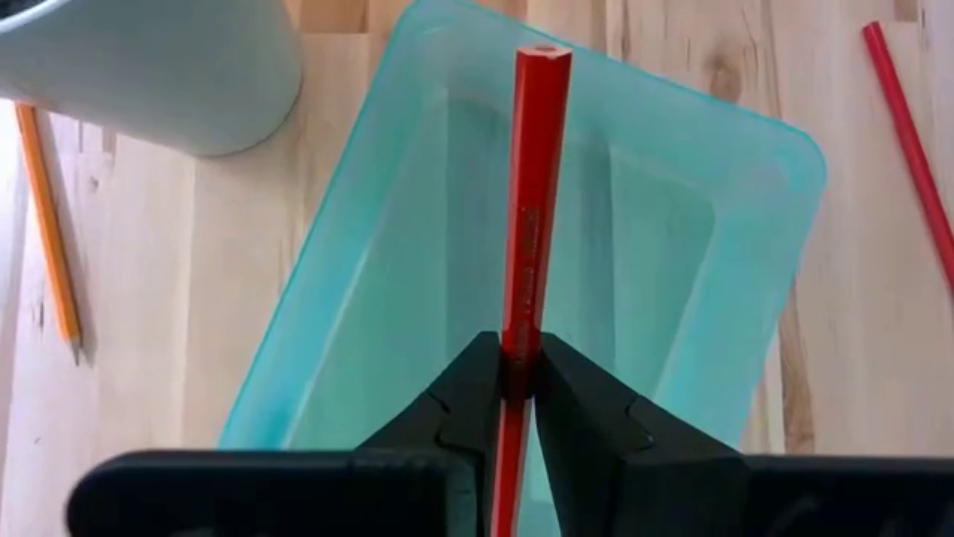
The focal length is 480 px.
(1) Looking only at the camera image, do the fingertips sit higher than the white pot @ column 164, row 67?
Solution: No.
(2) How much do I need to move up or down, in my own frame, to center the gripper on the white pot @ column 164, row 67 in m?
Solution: 0.07 m up.
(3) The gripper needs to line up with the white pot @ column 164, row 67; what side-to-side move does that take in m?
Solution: 0.12 m to the left.
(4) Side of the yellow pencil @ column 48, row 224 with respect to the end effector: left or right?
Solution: Left.
